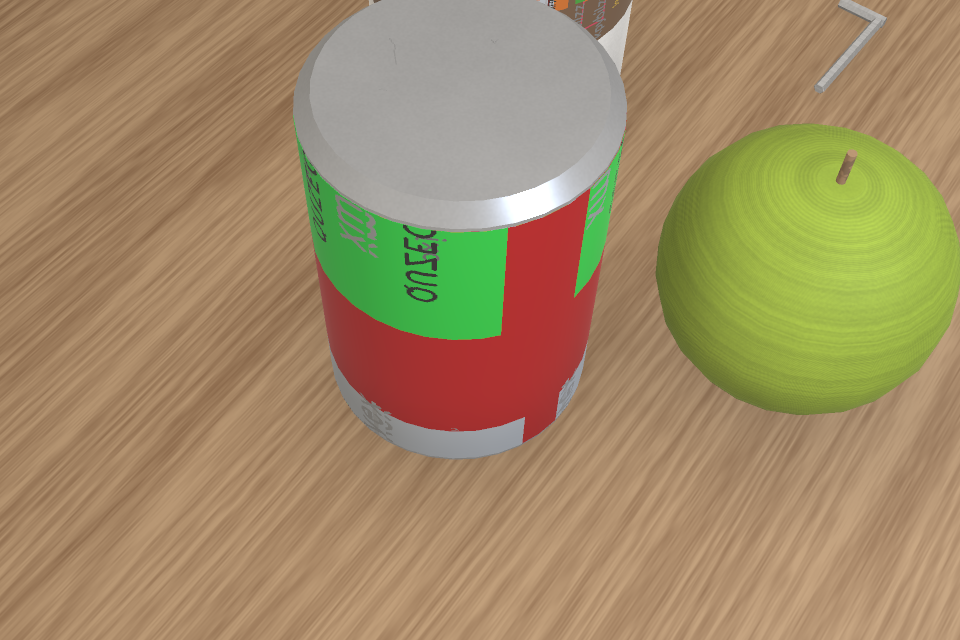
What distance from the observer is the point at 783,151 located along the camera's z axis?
29.9 centimetres

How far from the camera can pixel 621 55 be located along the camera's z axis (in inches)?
15.56

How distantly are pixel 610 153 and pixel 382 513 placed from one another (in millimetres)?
124

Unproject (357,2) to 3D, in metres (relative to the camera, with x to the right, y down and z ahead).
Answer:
(-0.045, -0.117, 0.433)

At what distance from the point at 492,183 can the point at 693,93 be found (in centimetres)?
19.1

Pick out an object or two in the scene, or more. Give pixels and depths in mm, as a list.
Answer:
- hex key (855,45): 420 mm

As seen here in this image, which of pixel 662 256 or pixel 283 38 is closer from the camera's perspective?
pixel 662 256

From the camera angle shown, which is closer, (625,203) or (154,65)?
(625,203)

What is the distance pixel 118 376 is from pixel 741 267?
0.590 ft

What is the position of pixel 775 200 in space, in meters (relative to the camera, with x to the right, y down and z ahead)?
(0.073, -0.030, 0.290)

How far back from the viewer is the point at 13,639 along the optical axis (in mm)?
297

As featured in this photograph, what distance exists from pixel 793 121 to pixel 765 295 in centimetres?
13.7

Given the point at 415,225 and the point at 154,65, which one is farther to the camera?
the point at 154,65

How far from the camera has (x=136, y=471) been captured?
12.75 inches

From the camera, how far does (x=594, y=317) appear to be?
1.169 feet

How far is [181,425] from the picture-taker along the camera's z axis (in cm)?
33.2

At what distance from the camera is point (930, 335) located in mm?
296

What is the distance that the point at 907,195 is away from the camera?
0.959ft
